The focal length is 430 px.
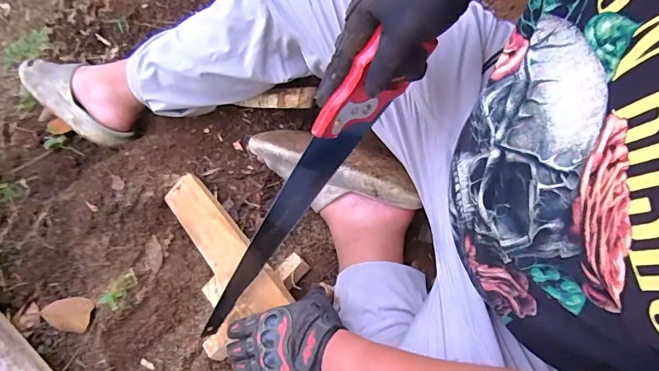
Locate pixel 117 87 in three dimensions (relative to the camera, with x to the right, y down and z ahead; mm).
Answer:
(-376, -173, 763)

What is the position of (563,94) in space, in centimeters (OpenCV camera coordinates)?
(15.9, -6.2, 29.2)

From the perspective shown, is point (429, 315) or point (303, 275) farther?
point (303, 275)

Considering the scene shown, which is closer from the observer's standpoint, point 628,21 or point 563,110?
point 628,21

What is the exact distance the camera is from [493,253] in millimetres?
376

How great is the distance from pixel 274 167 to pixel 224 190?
118 millimetres

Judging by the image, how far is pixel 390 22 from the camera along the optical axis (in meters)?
0.395

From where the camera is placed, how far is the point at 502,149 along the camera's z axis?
335 mm

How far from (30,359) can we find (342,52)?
27.29 inches

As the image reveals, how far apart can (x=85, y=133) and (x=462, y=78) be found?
634 mm

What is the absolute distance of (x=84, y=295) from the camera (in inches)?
29.13

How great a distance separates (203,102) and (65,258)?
0.385m

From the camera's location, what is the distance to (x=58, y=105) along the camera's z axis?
0.787m

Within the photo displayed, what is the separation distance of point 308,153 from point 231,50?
0.869 ft

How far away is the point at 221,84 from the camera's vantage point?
68.1 cm

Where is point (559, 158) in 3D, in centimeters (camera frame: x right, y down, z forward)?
(15.8, -1.9, 29.6)

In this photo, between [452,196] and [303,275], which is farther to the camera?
[303,275]

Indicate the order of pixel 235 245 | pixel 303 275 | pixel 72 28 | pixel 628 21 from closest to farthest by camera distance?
pixel 628 21 < pixel 235 245 < pixel 303 275 < pixel 72 28

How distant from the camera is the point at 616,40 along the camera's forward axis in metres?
0.248

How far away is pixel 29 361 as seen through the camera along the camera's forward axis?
689 millimetres

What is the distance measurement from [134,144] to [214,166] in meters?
0.154

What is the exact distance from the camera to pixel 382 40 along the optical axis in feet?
1.321

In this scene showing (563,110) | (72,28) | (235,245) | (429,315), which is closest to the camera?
(563,110)
